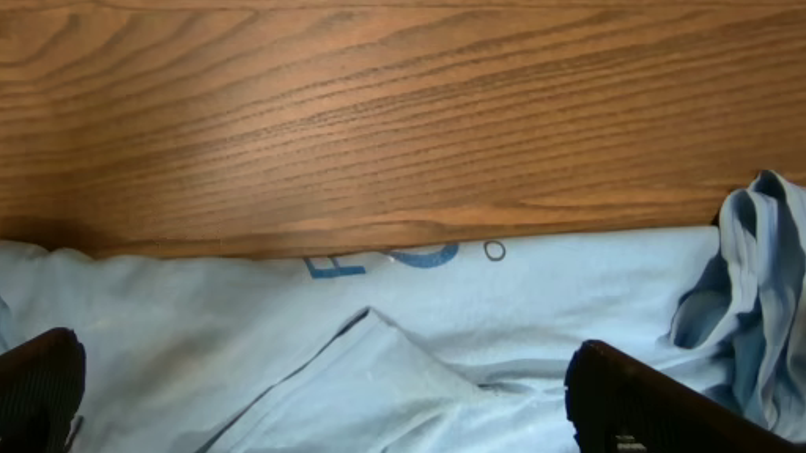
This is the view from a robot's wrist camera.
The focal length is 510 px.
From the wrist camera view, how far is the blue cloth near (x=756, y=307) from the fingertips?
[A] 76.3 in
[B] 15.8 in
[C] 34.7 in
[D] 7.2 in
[B]
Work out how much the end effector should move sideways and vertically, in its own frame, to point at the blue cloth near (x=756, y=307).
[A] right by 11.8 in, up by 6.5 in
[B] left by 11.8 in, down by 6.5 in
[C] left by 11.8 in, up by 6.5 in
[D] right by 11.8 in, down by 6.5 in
[D]
